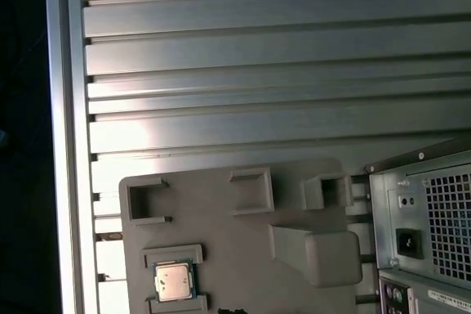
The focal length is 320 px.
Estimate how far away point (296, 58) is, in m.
0.33
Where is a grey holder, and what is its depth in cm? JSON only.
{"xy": [310, 252], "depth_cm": 17.6}
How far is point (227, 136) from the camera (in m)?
0.32
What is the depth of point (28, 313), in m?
1.10
